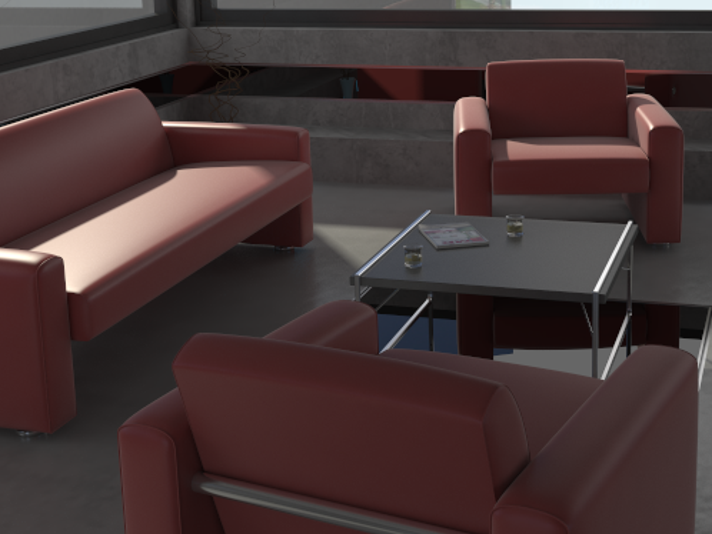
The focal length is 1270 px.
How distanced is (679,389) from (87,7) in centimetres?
558

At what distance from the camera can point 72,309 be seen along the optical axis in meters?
4.62

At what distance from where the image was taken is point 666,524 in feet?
10.6

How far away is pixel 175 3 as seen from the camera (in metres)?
8.78

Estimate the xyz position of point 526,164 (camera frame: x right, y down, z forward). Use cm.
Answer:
(87, -52, 645)

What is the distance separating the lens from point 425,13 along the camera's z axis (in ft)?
27.4

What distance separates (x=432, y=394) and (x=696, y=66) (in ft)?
18.5

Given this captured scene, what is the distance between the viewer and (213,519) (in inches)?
127

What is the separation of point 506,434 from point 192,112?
260 inches

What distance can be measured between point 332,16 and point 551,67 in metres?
1.96

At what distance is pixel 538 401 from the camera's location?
3494 millimetres

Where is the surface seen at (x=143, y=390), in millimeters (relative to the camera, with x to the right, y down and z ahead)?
(-830, 480, 5043)

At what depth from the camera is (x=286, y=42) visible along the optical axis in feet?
28.2

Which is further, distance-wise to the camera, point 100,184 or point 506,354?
point 100,184

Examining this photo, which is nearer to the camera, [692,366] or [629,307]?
[692,366]

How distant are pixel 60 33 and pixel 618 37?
3441mm

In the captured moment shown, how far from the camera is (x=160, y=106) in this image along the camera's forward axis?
28.0 ft

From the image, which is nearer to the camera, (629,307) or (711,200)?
(629,307)

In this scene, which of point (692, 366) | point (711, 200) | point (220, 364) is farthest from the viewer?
point (711, 200)

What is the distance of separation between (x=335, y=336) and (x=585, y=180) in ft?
10.1

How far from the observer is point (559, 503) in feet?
8.62

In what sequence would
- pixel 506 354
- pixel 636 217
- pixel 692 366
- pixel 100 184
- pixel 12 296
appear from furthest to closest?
pixel 636 217
pixel 100 184
pixel 506 354
pixel 12 296
pixel 692 366

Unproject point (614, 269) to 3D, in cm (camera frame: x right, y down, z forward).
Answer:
(101, 1, 493)
